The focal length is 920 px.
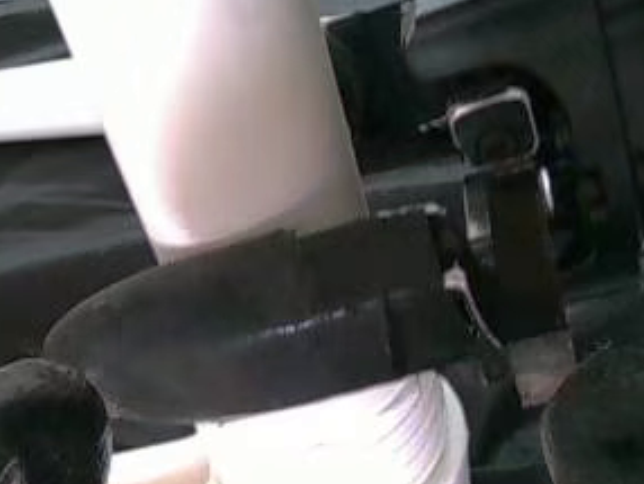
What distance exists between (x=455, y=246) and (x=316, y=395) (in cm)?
2.9

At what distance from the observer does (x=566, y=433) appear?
0.100 m

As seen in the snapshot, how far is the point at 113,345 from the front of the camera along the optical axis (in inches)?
5.30

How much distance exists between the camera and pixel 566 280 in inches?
5.64

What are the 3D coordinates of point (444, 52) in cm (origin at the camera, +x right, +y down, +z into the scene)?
(1.7, -2.7, 13.8)

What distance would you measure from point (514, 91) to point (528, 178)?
0.043 ft

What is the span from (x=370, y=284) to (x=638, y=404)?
0.051m

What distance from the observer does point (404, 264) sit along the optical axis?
128 mm

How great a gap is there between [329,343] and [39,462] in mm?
57

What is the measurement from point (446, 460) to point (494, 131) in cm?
7.9

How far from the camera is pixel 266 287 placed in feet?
0.425

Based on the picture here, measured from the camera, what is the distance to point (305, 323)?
12.8 cm

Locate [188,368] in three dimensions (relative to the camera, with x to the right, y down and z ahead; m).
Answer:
(-0.020, 0.019, 0.132)

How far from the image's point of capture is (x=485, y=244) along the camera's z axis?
0.131 metres

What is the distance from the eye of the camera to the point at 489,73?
0.449 ft

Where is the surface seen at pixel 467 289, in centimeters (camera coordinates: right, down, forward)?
(2.0, 0.7, 13.0)

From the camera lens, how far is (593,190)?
138 millimetres
